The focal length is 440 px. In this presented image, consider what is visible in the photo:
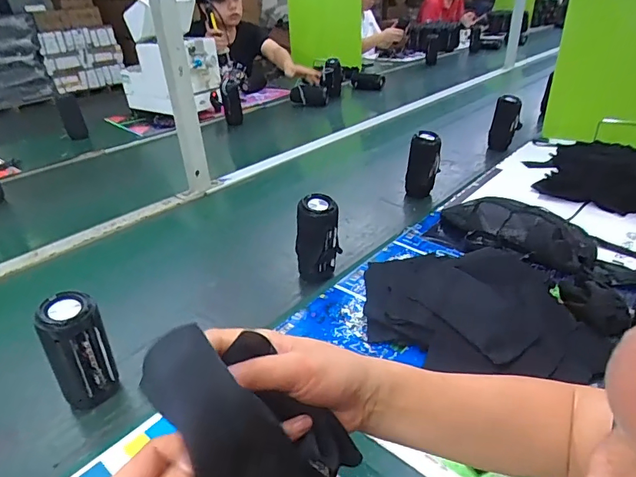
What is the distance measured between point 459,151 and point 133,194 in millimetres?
952

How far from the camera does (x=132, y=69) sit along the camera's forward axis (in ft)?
4.93

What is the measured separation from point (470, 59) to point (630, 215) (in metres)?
1.44

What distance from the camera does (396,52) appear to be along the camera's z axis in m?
2.18

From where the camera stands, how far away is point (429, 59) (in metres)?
2.12

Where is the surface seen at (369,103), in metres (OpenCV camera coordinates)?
(0.211, -0.553, 1.813)

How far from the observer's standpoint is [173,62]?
90.3 cm

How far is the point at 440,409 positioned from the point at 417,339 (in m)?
0.24

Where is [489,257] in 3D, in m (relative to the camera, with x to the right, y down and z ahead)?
(0.248, 0.028, 0.639)

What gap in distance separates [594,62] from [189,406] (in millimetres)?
1356

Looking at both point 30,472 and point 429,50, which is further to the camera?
point 429,50

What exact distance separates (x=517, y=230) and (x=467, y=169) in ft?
1.15

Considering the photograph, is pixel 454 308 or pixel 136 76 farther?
pixel 136 76

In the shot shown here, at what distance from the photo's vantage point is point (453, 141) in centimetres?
122.9

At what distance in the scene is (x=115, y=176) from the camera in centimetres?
130.2

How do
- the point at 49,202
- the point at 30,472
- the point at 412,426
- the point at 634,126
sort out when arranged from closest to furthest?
the point at 412,426
the point at 30,472
the point at 634,126
the point at 49,202

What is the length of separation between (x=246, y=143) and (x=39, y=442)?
1217 mm

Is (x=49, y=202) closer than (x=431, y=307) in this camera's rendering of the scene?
No

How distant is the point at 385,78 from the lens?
6.041 feet

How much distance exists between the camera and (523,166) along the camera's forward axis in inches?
41.40

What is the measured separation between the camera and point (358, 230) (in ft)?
2.88

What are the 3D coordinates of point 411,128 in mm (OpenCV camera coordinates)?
(293, -344, 1381)

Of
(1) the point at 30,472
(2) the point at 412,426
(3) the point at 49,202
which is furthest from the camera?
(3) the point at 49,202
